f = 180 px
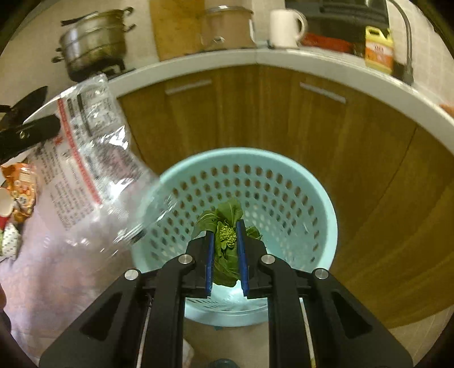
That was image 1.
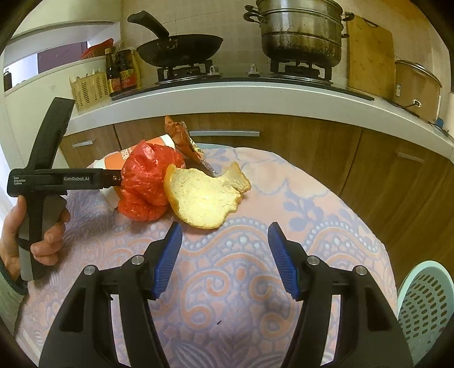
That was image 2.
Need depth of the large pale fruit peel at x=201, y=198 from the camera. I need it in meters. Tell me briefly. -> It's 0.181 m away.
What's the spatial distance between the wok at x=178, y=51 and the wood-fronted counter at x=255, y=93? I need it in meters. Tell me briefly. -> Best guess: 0.336 m.
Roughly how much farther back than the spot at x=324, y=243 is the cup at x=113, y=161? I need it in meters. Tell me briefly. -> It's 0.041 m farther away.
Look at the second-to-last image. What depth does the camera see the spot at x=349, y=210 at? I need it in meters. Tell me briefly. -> The camera is 0.419 m from the spot at x=349, y=210.
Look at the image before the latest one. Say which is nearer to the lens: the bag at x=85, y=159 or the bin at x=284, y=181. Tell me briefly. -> The bag is closer.
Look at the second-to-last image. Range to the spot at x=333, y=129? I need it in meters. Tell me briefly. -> The depth is 0.374 m.
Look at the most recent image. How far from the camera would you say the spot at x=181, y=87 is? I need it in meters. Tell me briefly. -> Approximately 0.333 m.
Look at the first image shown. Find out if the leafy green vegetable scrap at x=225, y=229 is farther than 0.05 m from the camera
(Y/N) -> Y.
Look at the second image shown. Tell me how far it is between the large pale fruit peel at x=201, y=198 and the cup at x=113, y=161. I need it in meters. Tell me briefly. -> They're about 0.129 m apart.
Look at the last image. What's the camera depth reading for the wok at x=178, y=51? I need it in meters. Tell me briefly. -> Maybe 0.400 m.
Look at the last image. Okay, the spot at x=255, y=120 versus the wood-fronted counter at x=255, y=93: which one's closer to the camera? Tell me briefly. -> I'd say the wood-fronted counter at x=255, y=93.
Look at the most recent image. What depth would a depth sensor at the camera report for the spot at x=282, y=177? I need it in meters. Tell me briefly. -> 0.231 m from the camera.
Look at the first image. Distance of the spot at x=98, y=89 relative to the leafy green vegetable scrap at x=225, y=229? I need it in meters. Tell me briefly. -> Around 0.161 m.
